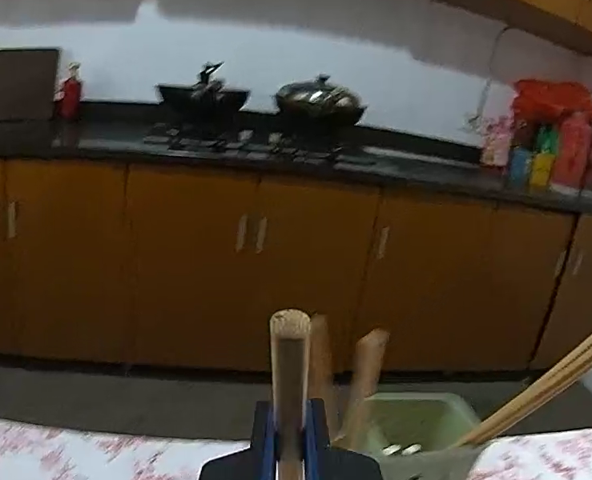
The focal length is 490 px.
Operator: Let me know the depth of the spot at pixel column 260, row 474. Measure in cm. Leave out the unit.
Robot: 8.6
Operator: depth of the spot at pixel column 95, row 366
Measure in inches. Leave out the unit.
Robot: 61.1
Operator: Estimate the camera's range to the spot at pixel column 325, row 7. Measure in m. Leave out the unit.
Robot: 1.835
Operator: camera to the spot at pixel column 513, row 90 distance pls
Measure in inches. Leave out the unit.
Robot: 81.0
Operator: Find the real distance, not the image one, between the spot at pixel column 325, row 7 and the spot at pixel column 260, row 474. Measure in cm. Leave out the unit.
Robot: 201.1
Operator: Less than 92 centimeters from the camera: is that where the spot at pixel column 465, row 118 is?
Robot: no
